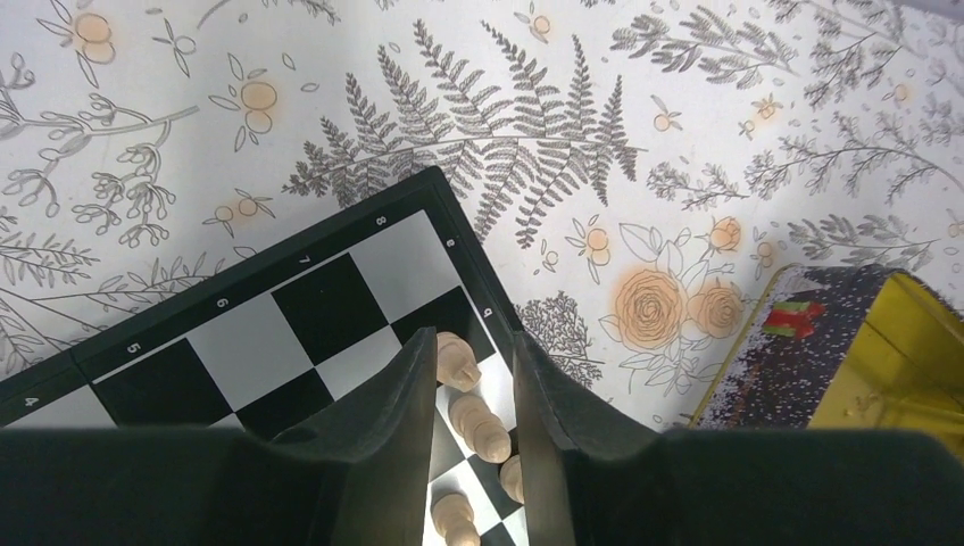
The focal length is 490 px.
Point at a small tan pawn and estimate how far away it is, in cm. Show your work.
Pixel: (480, 427)
Opposite edges: (466, 443), (496, 416)
Size in the image = √((496 − 466)² + (443 − 416)²) = 40 px
Physical size ≈ 1.4 cm
Depth = focal length × physical size ÷ size in the image = 490 × 1.4 ÷ 40 = 17.1 cm
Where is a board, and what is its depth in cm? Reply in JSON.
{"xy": [263, 344], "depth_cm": 17.6}
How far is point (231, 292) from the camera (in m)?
0.17
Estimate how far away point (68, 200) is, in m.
0.17
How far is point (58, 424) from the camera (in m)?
0.16
